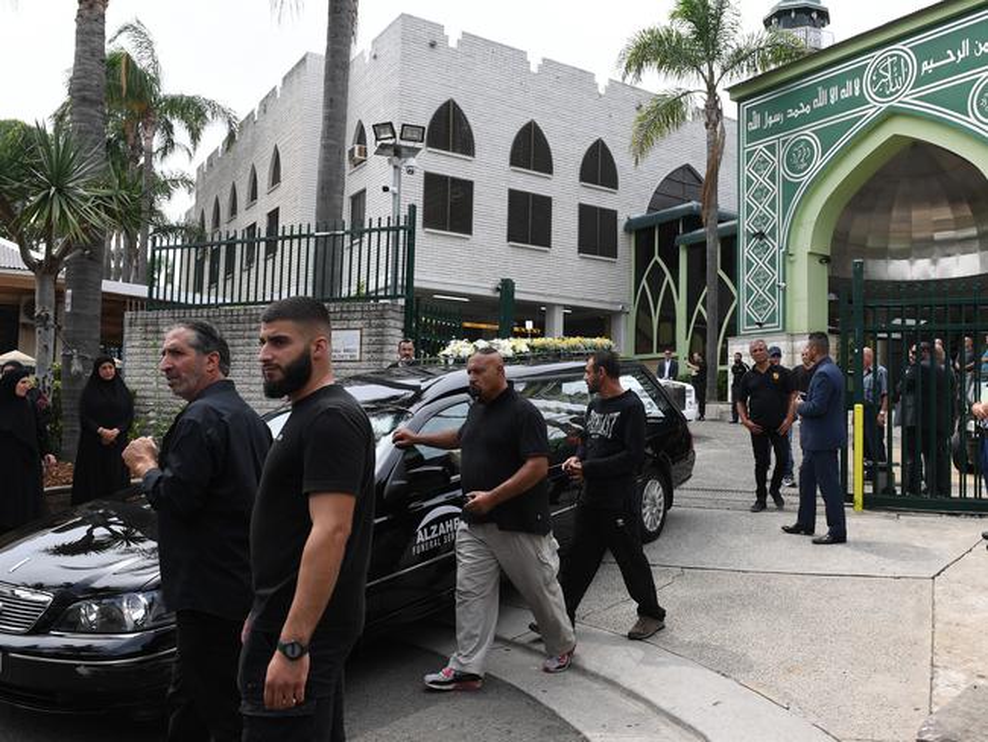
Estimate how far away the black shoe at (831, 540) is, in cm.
691.4
